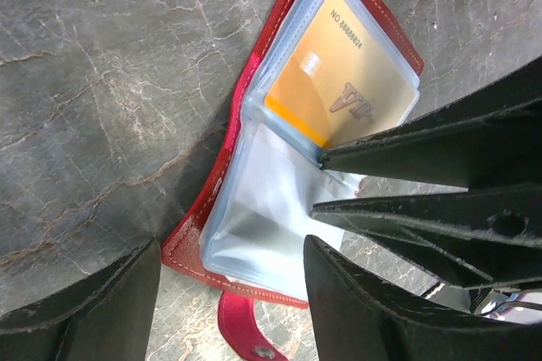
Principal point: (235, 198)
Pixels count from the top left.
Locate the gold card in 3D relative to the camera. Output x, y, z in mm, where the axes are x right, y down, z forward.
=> (51, -50, 171)
